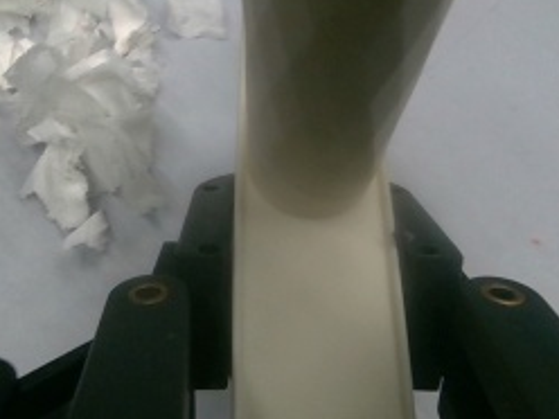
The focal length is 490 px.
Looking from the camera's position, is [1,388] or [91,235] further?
[91,235]

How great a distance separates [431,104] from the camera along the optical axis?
0.231 m

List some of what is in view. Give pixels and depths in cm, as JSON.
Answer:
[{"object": "paper scraps", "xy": [52, 68], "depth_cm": 20.0}, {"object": "cream brush", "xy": [312, 305], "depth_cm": 8.0}]

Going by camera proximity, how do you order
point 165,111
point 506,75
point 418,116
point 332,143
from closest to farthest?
point 332,143 → point 165,111 → point 418,116 → point 506,75

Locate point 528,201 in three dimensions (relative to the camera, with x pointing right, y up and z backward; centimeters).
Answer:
(10.8, 0.3, -21.7)

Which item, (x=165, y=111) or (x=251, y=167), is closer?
(x=251, y=167)

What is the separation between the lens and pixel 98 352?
0.197ft

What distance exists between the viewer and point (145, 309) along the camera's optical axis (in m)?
0.068

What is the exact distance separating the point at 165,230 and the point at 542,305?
0.439 feet

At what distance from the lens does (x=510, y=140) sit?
230 mm

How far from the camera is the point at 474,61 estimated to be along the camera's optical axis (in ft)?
0.819

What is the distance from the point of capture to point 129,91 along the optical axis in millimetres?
202

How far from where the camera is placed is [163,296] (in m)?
0.072

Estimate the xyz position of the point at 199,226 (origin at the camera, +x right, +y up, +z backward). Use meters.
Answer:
(-0.015, -0.003, -0.089)

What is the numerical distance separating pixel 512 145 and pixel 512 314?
7.17 inches

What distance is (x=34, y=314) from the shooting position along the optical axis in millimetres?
158

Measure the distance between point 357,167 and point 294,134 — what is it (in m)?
0.013
